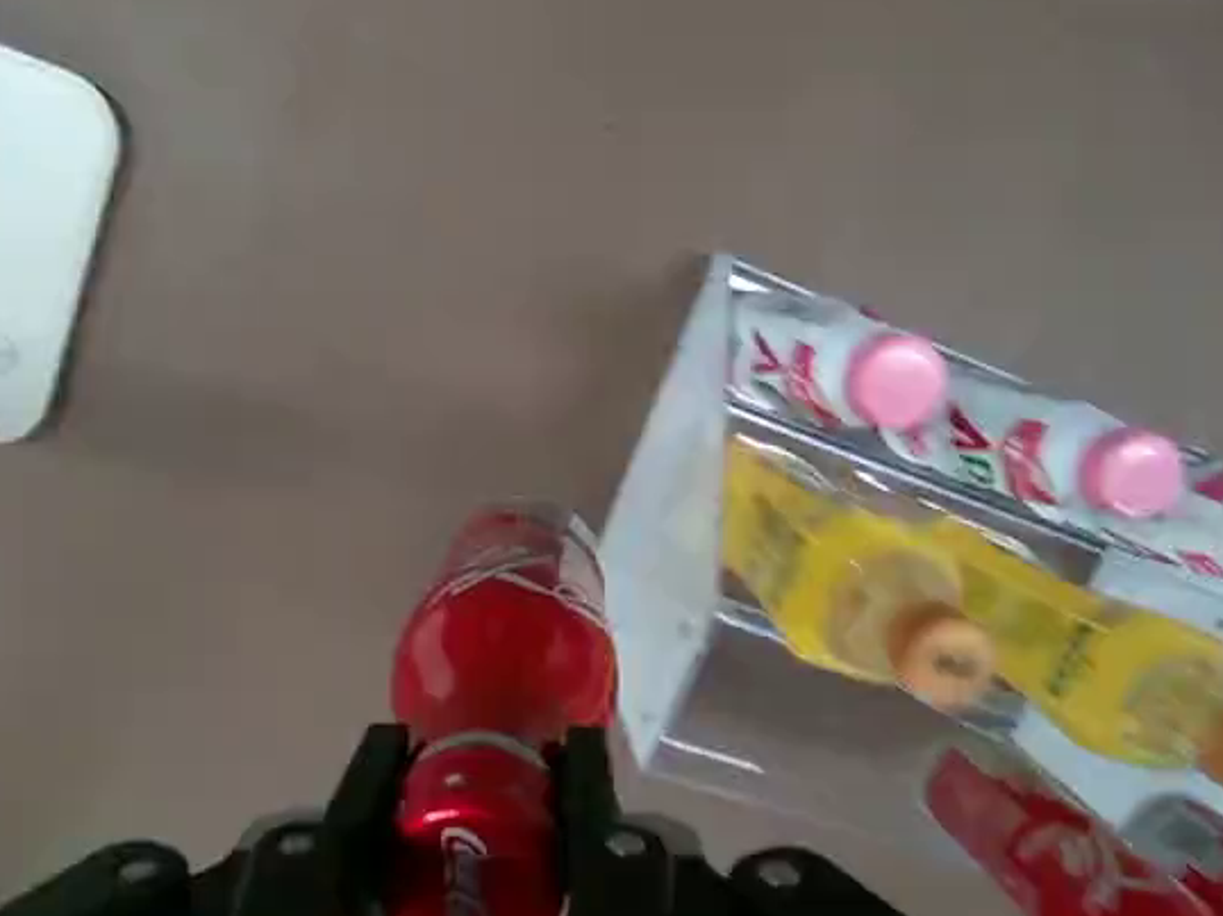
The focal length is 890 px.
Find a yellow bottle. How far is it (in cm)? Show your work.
Position in the image: (862, 592)
Edge pixels: (809, 659), (883, 518)
Size in the image = √((883 - 809)² + (659 - 518)²) = 159 px
True size ≈ 5.8 cm
Distance = focal length · true size / size in the image = 890 · 5.8 / 159 = 32.5 cm
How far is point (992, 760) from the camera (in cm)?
40.4
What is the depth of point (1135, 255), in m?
0.567
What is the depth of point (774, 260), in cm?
55.1
